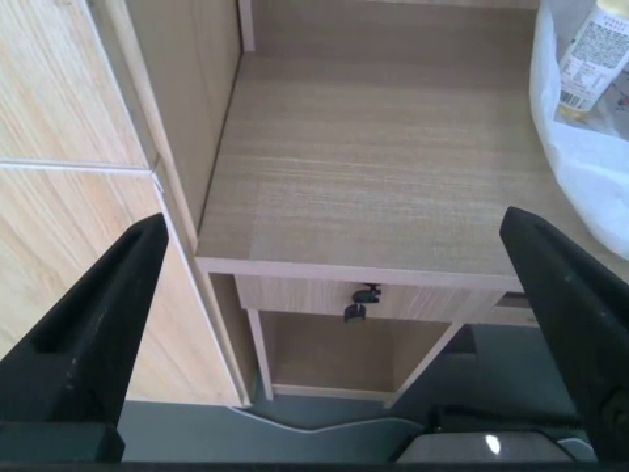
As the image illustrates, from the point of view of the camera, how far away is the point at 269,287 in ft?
1.507

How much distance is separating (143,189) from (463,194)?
314 mm

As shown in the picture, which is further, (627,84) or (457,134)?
(627,84)

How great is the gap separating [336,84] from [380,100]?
2.38 inches

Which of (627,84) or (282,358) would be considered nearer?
(627,84)

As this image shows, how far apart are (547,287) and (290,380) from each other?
0.855m

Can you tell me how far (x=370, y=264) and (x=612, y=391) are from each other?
1.026 ft

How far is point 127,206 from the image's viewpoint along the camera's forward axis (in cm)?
33.5

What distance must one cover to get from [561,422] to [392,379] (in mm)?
430

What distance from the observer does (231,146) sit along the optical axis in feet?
1.549

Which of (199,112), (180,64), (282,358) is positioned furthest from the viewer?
(282,358)

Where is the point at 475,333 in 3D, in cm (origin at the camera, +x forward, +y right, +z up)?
(112.4, 41.5, -25.4)

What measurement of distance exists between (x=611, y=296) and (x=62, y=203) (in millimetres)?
362

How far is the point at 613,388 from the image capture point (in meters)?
0.085

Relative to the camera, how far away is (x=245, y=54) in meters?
0.569

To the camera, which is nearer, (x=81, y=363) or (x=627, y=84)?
(x=81, y=363)

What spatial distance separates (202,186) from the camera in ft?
1.365

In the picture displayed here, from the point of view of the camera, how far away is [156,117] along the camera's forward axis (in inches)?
11.15

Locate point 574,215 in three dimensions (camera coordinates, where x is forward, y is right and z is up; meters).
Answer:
(0.447, 0.264, 0.020)

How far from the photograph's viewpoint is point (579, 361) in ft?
0.314

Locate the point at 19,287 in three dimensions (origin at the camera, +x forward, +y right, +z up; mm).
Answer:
(462, -332, -58)

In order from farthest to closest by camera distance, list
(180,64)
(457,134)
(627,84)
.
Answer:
(627,84), (457,134), (180,64)

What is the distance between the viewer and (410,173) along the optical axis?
0.466 m
